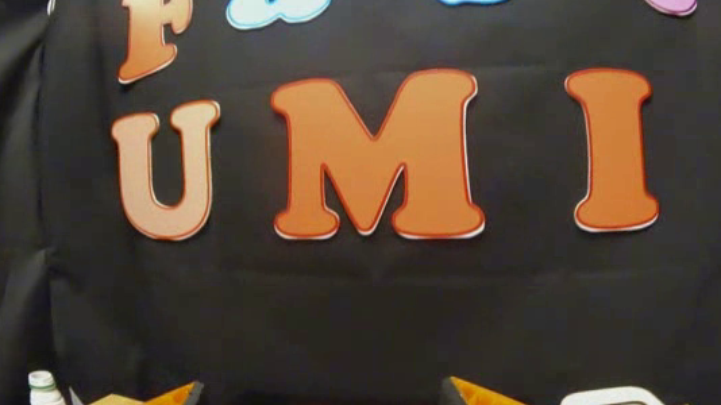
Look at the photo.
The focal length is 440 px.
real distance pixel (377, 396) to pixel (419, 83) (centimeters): 59.0
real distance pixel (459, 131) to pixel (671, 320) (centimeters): 50.7
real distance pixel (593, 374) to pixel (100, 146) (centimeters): 108.8
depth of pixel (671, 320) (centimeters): 56.8
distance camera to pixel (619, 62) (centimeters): 61.9
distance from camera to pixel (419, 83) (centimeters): 69.1
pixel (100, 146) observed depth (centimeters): 85.3
